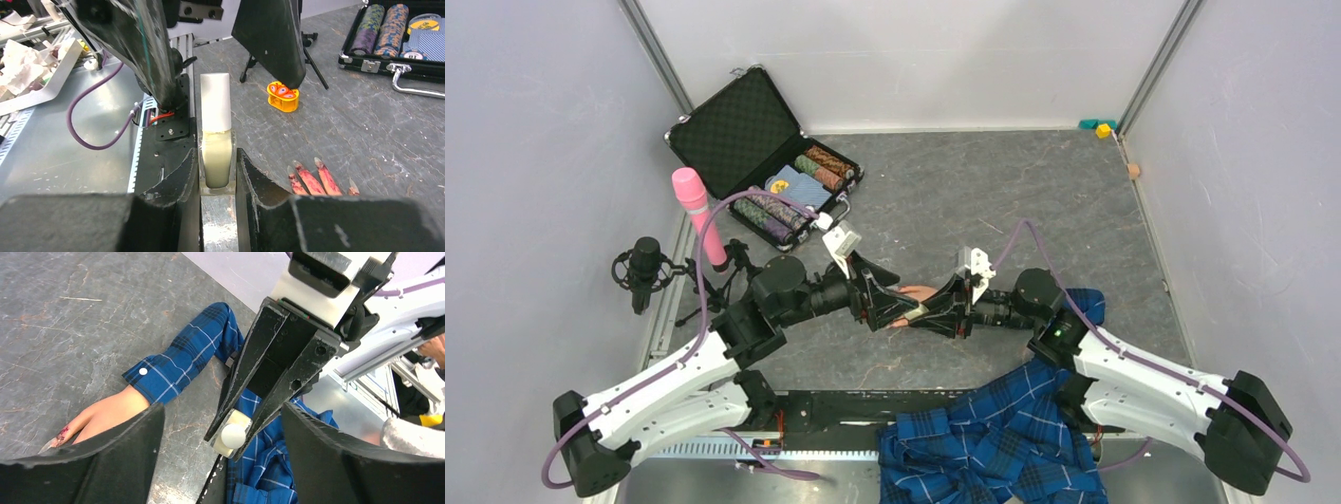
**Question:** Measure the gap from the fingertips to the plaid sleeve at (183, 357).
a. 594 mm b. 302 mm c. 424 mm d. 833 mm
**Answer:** b.

